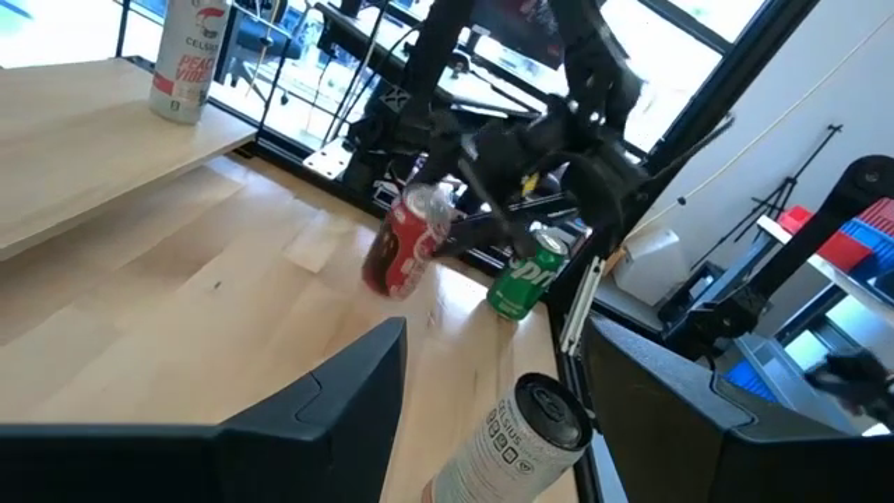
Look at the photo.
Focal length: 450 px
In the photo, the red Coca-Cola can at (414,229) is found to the left of the gripper.
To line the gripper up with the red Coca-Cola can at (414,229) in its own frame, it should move 5.0 centimeters left and 7.9 centimeters down.
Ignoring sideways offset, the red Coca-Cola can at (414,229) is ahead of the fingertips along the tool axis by 35.4 centimeters.
